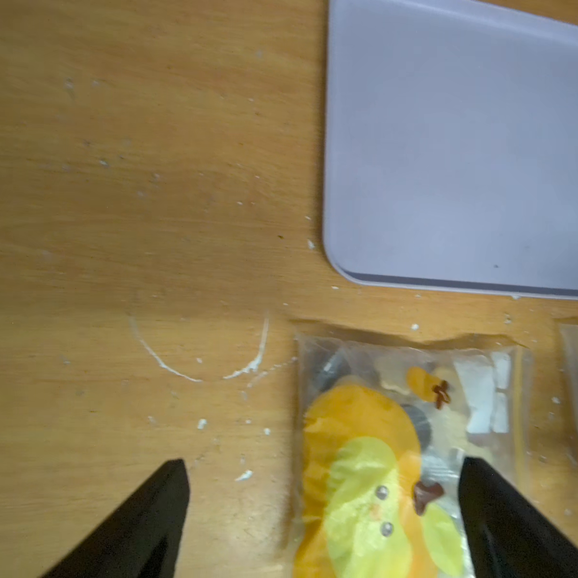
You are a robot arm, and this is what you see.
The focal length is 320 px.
Up/down (gripper camera) from the tool axis to the tray at <506, 173> = Up
fingertip-to-ziploc bag at <400, 410> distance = 5.2 inches
the tray at <506, 173> left-right relation to gripper = Right
forward reach from the jaw tips to the tray at <506, 173> = 10.2 inches
